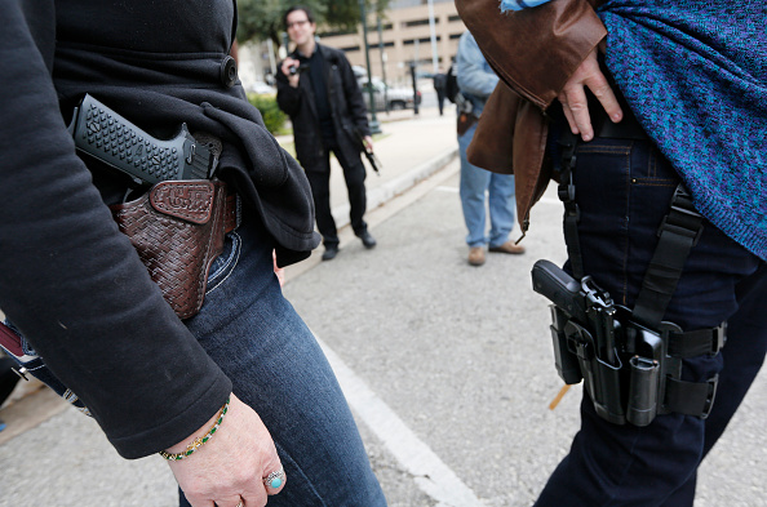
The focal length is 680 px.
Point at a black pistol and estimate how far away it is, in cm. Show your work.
Position in the image: (138, 146)
Edge pixels: (70, 123), (212, 173)
Size in the image = √((212 − 70)² + (173 − 123)²) = 151 px
Real size ≈ 12.6 cm
Depth = focal length × real size ÷ size in the image = 680 × 12.6 ÷ 151 = 56.7 cm
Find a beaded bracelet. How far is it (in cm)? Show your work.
Position in the image: (198, 439)
Edge pixels: (172, 461), (229, 399)
Size in the image = √((229 − 172)² + (461 − 399)²) = 84 px
Real size ≈ 6.7 cm
Depth = focal length × real size ÷ size in the image = 680 × 6.7 ÷ 84 = 54.2 cm
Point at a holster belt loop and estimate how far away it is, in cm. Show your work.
Position in the image: (668, 259)
Edge pixels: (644, 325), (690, 196)
Size in the image = √((690 − 644)² + (325 − 196)²) = 137 px
Real size ≈ 14.2 cm
Depth = focal length × real size ÷ size in the image = 680 × 14.2 ÷ 137 = 70.5 cm
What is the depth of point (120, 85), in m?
0.579
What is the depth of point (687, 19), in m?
0.675
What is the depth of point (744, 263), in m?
0.712
